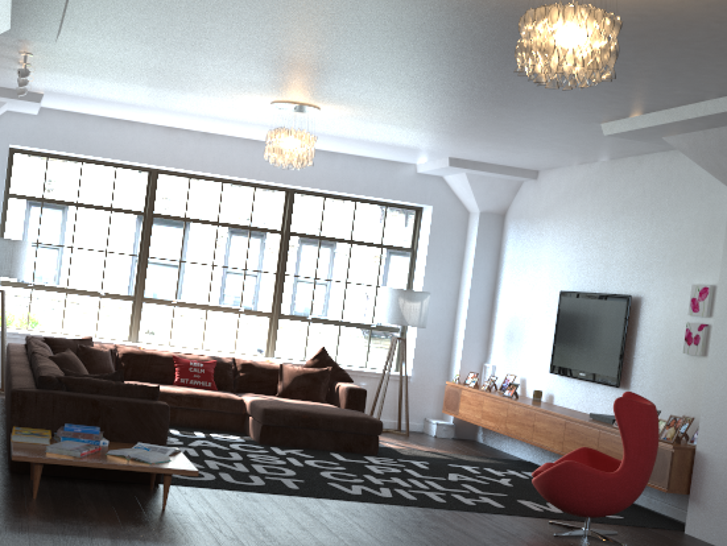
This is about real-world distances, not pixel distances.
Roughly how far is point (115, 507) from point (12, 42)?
3775mm

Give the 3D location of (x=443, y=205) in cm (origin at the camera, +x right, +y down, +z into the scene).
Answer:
(90, -76, 1341)

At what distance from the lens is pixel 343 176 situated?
1305 cm

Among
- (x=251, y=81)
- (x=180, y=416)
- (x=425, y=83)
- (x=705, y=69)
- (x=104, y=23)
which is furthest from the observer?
(x=180, y=416)

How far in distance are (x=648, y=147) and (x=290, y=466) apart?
4051 mm

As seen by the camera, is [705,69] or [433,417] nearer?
[705,69]

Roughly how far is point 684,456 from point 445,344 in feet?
16.0

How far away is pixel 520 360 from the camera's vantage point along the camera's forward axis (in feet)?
40.8

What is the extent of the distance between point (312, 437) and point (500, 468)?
182 centimetres

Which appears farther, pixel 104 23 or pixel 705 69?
pixel 104 23

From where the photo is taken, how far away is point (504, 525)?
8042 mm

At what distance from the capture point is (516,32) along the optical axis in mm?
6660

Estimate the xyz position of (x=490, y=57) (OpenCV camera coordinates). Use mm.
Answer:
(772, -1327, 7369)

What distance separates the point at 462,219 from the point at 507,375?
2.03 m

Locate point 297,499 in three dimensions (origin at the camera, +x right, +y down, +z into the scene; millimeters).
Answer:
(-451, 1547, 7940)

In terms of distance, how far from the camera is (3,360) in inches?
466

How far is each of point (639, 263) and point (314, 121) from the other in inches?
125

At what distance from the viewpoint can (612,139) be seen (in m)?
9.98

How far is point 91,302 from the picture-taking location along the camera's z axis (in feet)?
41.3

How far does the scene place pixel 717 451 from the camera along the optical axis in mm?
8541

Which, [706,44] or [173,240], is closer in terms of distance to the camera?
[706,44]

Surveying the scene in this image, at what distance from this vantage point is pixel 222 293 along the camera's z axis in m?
13.0

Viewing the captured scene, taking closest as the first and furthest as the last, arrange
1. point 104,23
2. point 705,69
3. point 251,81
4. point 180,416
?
point 705,69
point 104,23
point 251,81
point 180,416
